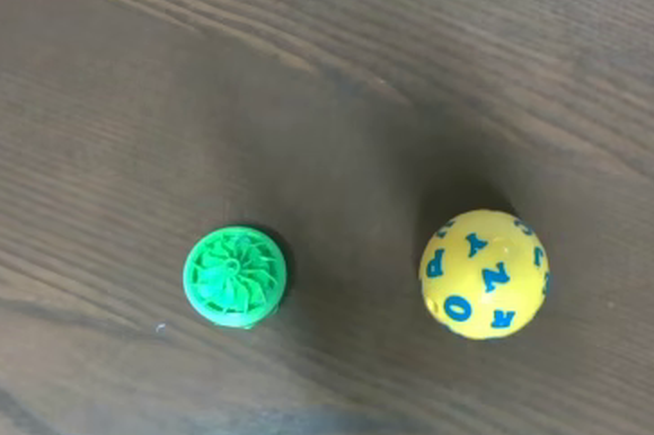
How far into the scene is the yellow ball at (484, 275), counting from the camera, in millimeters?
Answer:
I'd estimate 269 mm.
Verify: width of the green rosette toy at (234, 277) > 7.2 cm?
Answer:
No
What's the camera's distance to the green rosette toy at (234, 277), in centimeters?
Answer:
Depth: 29.3 cm.
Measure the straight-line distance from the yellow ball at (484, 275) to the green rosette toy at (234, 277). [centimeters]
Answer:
Best guess: 12.3 cm.
